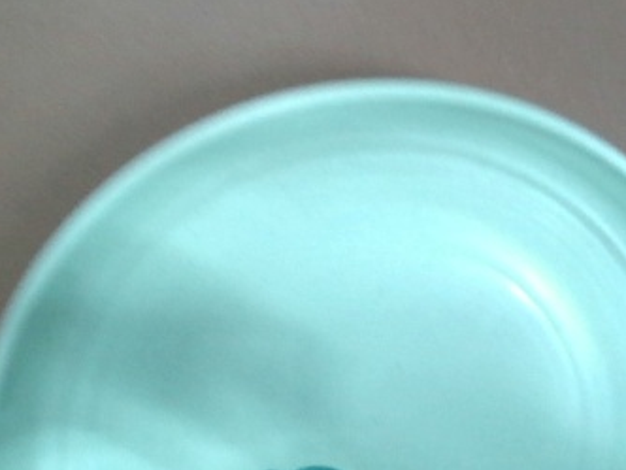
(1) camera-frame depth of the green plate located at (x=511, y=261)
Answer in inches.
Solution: 7.5
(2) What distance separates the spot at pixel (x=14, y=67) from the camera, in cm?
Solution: 18.9
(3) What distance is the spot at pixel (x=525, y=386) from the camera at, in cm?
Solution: 19.7
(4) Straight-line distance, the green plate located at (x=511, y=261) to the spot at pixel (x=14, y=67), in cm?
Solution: 13.7
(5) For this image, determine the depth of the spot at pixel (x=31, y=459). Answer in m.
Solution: 0.187
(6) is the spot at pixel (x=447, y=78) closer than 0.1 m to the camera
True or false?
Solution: false
